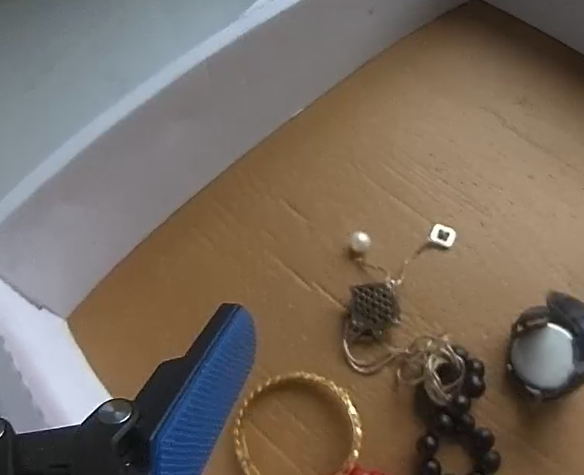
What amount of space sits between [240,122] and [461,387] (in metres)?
0.208

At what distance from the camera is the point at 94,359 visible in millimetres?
280

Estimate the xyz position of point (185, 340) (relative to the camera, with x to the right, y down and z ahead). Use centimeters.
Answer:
(-6.4, 6.0, 27.8)

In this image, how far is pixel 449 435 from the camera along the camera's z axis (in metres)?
0.225

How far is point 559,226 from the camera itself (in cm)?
27.6

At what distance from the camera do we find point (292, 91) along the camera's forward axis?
0.328m

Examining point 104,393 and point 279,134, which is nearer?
point 104,393

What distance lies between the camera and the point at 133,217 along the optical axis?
0.295m

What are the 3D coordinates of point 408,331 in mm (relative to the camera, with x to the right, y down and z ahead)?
(62, 52, 260)

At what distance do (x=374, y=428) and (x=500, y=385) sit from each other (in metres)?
0.071

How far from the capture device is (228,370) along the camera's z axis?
10.7 cm

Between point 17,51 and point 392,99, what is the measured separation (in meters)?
0.449

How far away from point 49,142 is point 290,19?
0.829 ft

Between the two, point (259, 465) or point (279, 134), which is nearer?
point (259, 465)

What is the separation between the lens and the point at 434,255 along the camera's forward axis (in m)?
0.281

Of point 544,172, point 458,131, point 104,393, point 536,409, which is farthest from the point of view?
point 458,131

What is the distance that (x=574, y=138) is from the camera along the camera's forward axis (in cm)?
30.8

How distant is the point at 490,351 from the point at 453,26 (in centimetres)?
28.7

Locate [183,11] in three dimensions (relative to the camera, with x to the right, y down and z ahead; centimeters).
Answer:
(-12.5, -22.8, 46.7)

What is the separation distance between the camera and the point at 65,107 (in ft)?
1.365

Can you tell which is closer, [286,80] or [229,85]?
[229,85]

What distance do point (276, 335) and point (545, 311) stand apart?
147 millimetres

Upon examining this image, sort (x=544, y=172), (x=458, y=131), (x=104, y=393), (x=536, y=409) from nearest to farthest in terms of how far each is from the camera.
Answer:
(x=536, y=409) < (x=104, y=393) < (x=544, y=172) < (x=458, y=131)
